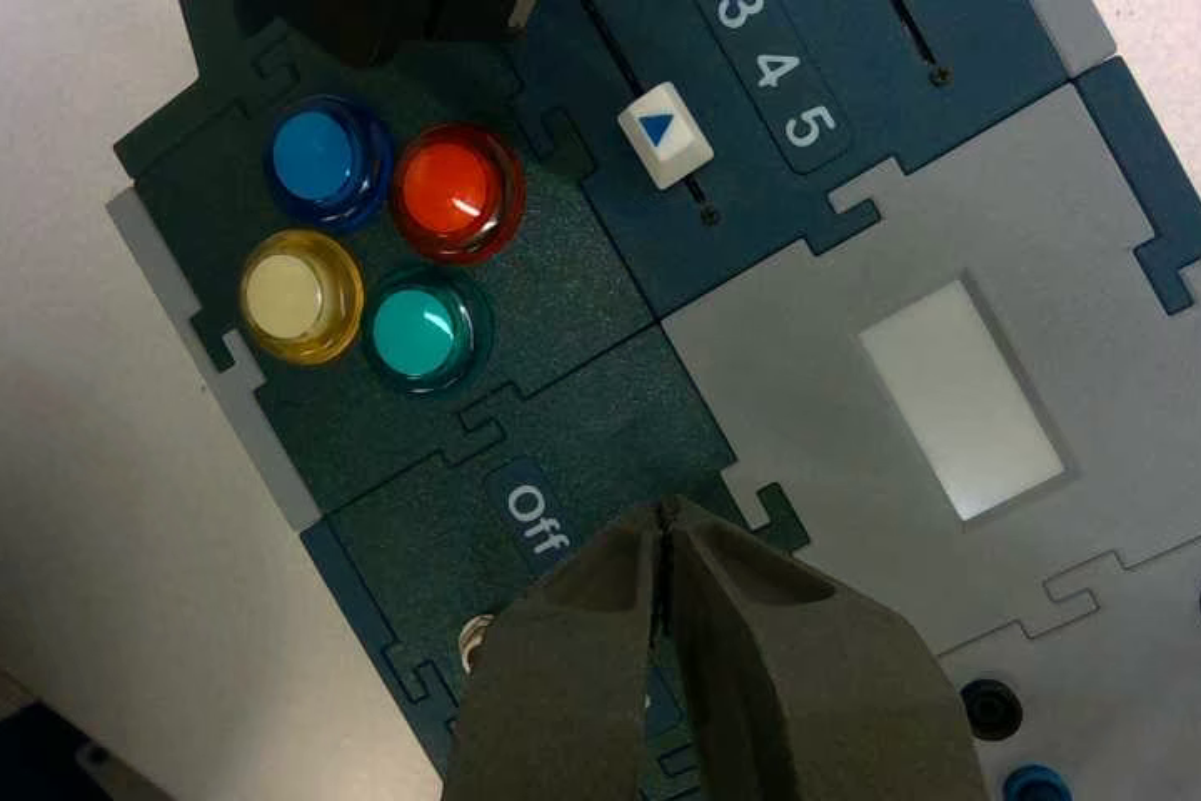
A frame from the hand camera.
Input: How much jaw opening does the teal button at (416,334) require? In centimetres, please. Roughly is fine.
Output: 2 cm
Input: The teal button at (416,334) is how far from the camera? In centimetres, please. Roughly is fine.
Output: 16 cm
